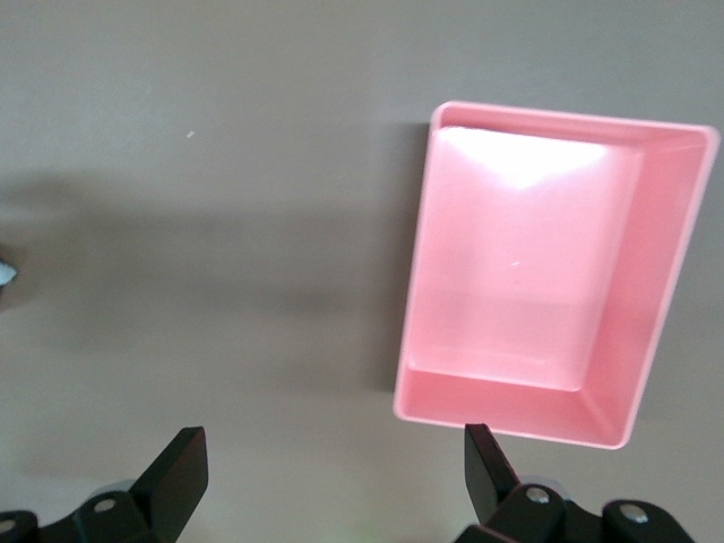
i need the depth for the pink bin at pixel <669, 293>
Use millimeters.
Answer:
Estimated at 408 mm.
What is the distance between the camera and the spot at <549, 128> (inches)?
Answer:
That's 17.7 in.
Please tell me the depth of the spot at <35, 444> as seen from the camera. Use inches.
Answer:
Roughly 25.7 in.
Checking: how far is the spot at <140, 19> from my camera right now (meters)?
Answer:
It's about 0.483 m away.
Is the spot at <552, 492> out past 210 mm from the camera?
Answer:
nope
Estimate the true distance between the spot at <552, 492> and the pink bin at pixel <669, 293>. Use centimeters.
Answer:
Roughly 39.0 cm.
